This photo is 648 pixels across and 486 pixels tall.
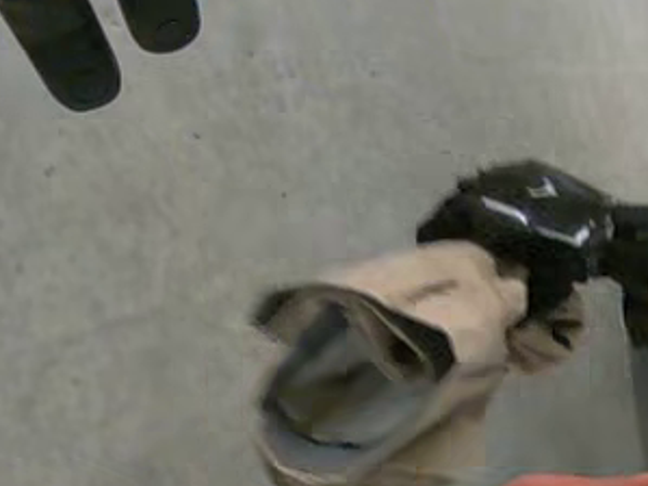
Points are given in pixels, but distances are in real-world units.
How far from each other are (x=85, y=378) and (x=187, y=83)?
34.1cm

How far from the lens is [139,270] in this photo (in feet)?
2.736

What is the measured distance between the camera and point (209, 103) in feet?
3.130

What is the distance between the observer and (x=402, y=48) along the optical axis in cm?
127.1

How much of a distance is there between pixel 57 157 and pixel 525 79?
3.316ft

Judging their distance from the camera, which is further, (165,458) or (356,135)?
(356,135)

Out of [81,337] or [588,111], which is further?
[588,111]

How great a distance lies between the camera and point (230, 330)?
0.901m

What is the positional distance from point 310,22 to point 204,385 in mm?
509

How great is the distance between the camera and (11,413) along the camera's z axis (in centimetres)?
70.7

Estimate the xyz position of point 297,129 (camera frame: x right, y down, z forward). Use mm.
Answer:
(-29, -137, 1056)

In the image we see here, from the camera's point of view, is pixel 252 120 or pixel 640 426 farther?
pixel 640 426

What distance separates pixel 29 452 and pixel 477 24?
1.063 meters

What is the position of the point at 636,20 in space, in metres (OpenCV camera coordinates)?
(0.807, -0.575, 2.164)

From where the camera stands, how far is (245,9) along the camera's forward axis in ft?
3.397

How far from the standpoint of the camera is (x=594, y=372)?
5.066 feet

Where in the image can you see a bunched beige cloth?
(371, 369)

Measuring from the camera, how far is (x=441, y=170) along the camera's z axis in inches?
50.50
